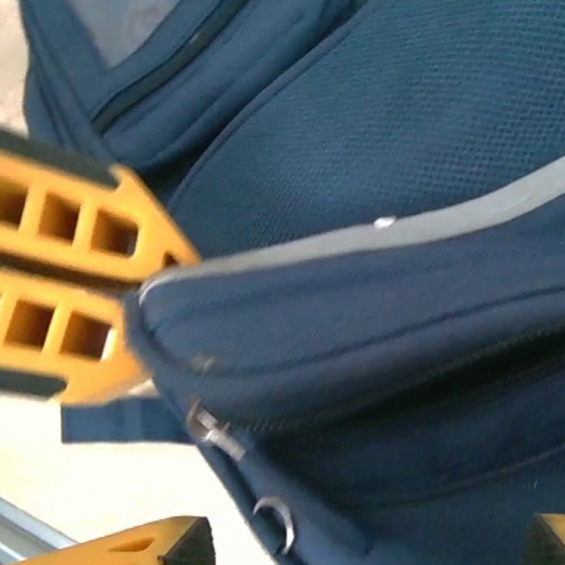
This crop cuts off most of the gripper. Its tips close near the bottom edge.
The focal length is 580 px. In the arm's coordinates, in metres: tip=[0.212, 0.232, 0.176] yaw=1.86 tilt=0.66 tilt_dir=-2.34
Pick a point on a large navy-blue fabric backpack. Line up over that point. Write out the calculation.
Large navy-blue fabric backpack: pixel (513, 225)
Going straight down, the gripper lands at: (411, 513)
Gap right in the picture ≈ 0.019 m
Gap up in the picture ≈ 0.062 m
Picture right, in the arm's axes = (cos(yaw), sin(yaw)) = (cos(1.86), sin(1.86)) = (-0.285, 0.958)
Picture up, in the arm's axes = (-sin(yaw), cos(yaw)) = (-0.958, -0.285)
Move = gap right * picture right + gap up * picture up = 0.019 * (-0.285, 0.958) + 0.062 * (-0.958, -0.285) = (-0.065, 0.001) m
Target = tip + move = (0.212, 0.232) + (-0.065, 0.001) = (0.147, 0.233) m
Length of the move = sqrt((-0.065)^2 + 0.001^2) = 0.065 m
Already lined up (within 0.02 m)? 0.065 >= 0.02, so no
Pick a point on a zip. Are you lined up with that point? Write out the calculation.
Zip: pixel (182, 58)
Going straight down, the gripper lands at: (411, 513)
Gap right in the picture ≈ -0.108 m
Gap up in the picture ≈ 0.150 m
Picture right, in the arm's axes = (cos(yaw), sin(yaw)) = (cos(1.86), sin(1.86)) = (-0.285, 0.958)
Picture up, in the arm's axes = (-sin(yaw), cos(yaw)) = (-0.958, -0.285)
Move = gap right * picture right + gap up * picture up = -0.108 * (-0.285, 0.958) + 0.150 * (-0.958, -0.285) = (-0.113, -0.146) m
Target = tip + move = (0.212, 0.232) + (-0.113, -0.146) = (0.099, 0.086) m
Length of the move = sqrt((-0.113)^2 + (-0.146)^2) = 0.185 m
Lined up (within 0.02 m)? 0.185 >= 0.02, so no
